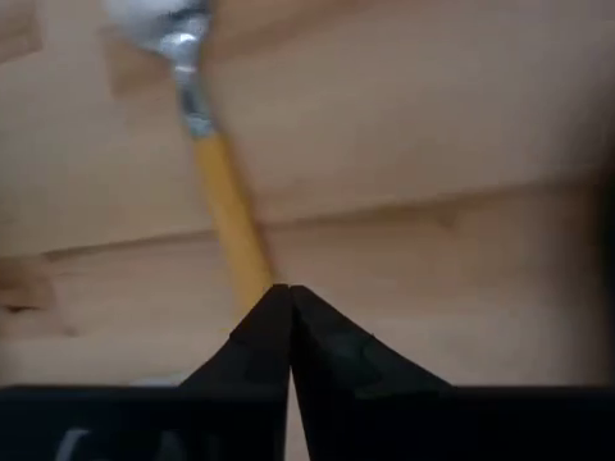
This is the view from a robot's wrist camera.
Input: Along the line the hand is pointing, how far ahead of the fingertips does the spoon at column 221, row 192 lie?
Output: 6.5 centimeters
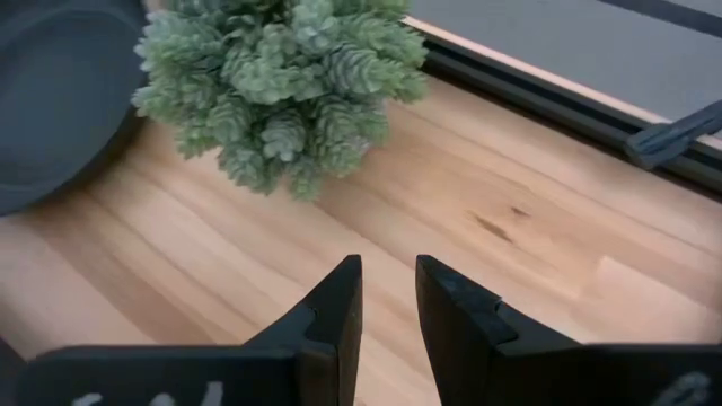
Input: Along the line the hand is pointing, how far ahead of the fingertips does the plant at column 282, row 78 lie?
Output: 6.5 centimeters
